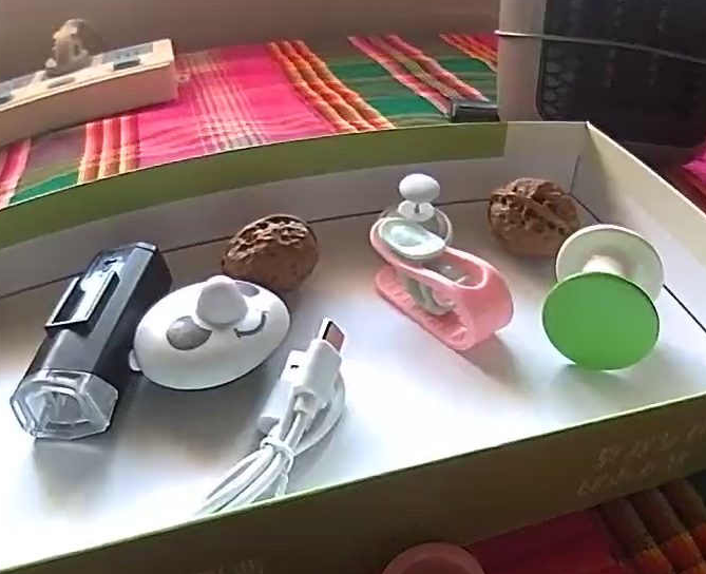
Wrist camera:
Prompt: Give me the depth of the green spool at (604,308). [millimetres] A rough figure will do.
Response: 170

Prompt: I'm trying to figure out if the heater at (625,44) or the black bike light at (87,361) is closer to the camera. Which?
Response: black bike light

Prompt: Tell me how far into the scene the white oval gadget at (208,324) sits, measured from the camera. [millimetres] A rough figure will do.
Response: 166

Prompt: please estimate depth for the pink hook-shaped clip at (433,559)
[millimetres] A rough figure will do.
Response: 113

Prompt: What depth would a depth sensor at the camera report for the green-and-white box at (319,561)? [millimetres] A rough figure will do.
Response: 117

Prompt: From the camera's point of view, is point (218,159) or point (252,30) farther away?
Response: point (252,30)

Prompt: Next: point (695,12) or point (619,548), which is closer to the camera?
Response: point (619,548)

